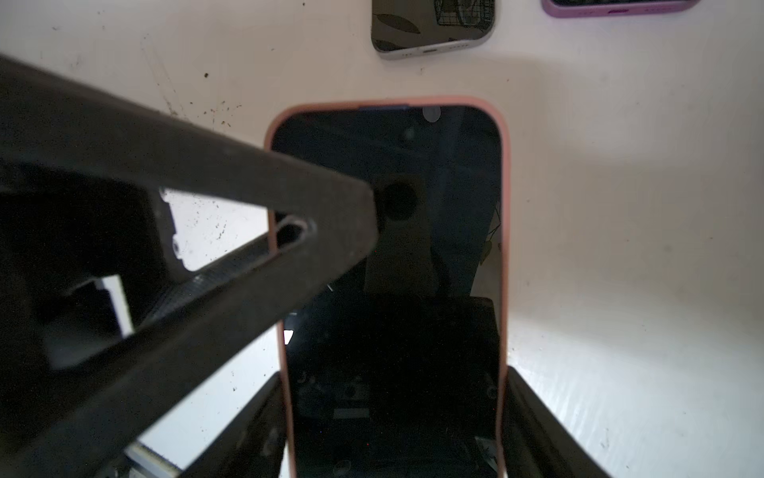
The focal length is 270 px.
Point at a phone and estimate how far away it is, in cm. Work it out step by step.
Pixel: (415, 27)
Edge pixels: (371, 29), (491, 29)
Apparent span = 491 - 371 = 120 px
Actual span ≈ 6.9 cm
Depth = focal length * actual span / apparent span = 270 * 6.9 / 120 = 15.5 cm
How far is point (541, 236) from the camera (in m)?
0.146
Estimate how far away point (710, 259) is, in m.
0.127
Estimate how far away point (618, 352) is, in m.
0.139
